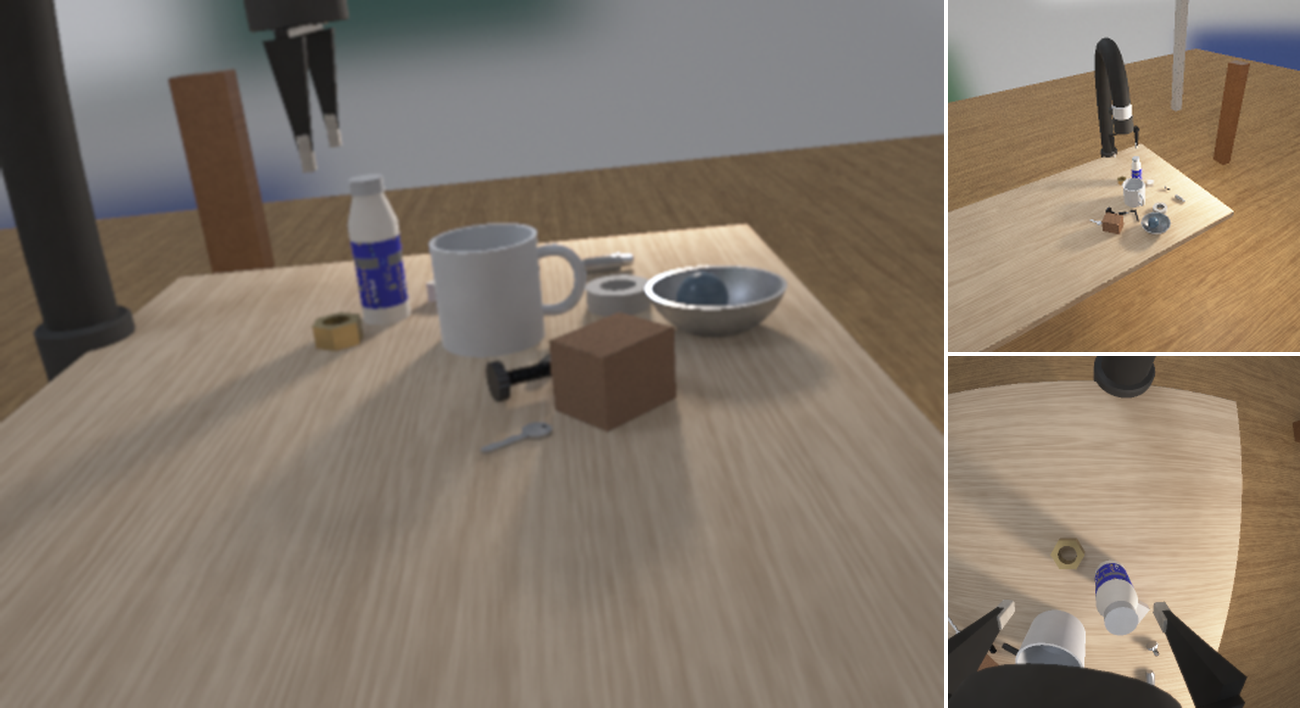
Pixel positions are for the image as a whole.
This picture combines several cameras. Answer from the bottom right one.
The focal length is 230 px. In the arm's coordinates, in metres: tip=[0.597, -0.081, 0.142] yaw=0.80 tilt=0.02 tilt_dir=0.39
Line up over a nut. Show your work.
Nut: at (1064, 561)
Where the gripper would land: (1087, 557)
Error right in the image ≈ -0.030 m
Error up in the image ≈ -0.003 m
Image right, in the arm's axes = (cos(yaw), sin(yaw)) = (cos(0.80), sin(0.80)) = (0.697, 0.717)
Image up, in the arm's axes = (-sin(yaw), cos(yaw)) = (-0.717, 0.697)
Move = error right × image right + error up × image up = -0.030 × (0.697, 0.717) + (-0.003) × (-0.717, 0.697) = (-0.019, -0.024) m
Target = tip + move = (0.597, -0.081) + (-0.019, -0.024) = (0.578, -0.105) m
Length of the move = √((-0.019)² + (-0.024)²) = 0.031 m
Already lined up (within 0.02 m)? 0.031 ≥ 0.02, so no
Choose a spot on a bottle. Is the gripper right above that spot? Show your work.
Bottle: at (1116, 597)
Where the gripper would land: (1087, 557)
Error right in the image ≈ 0.030 m
Error up in the image ≈ -0.011 m
Image right, in the arm's axes = (cos(yaw), sin(yaw)) = (cos(0.80), sin(0.80)) = (0.697, 0.717)
Image up, in the arm's axes = (-sin(yaw), cos(yaw)) = (-0.717, 0.697)
Move = error right × image right + error up × image up = 0.030 × (0.697, 0.717) + (-0.011) × (-0.717, 0.697) = (0.029, 0.014) m
Target = tip + move = (0.597, -0.081) + (0.029, 0.014) = (0.626, -0.067) m
Length of the move = √(0.029² + 0.014²) = 0.032 m
Lined up (within 0.02 m)? 0.032 ≥ 0.02, so no
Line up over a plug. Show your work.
Plug: at (1010, 648)
Where the gripper would land: (1087, 557)
Error right in the image ≈ -0.128 m
Error up in the image ≈ -0.163 m
Image right, in the arm's axes = (cos(yaw), sin(yaw)) = (cos(0.80), sin(0.80)) = (0.697, 0.717)
Image up, in the arm's axes = (-sin(yaw), cos(yaw)) = (-0.717, 0.697)
Move = error right × image right + error up × image up = -0.128 × (0.697, 0.717) + (-0.163) × (-0.717, 0.697) = (0.028, -0.205) m
Target = tip + move = (0.597, -0.081) + (0.028, -0.205) = (0.625, -0.286) m
Length of the move = √(0.028² + (-0.205)²) = 0.207 m
Already lined up (within 0.02 m)? 0.207 ≥ 0.02, so no
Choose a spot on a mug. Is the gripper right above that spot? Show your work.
Mug: at (1055, 634)
Where the gripper would land: (1087, 557)
Error right in the image ≈ -0.038 m
Error up in the image ≈ -0.084 m
Image right, in the arm's axes = (cos(yaw), sin(yaw)) = (cos(0.80), sin(0.80)) = (0.697, 0.717)
Image up, in the arm's axes = (-sin(yaw), cos(yaw)) = (-0.717, 0.697)
Move = error right × image right + error up × image up = -0.038 × (0.697, 0.717) + (-0.084) × (-0.717, 0.697) = (0.034, -0.086) m
Target = tip + move = (0.597, -0.081) + (0.034, -0.086) = (0.631, -0.167) m
Length of the move = √(0.034² + (-0.086)²) = 0.092 m
Lined up (within 0.02 m)? 0.092 ≥ 0.02, so no
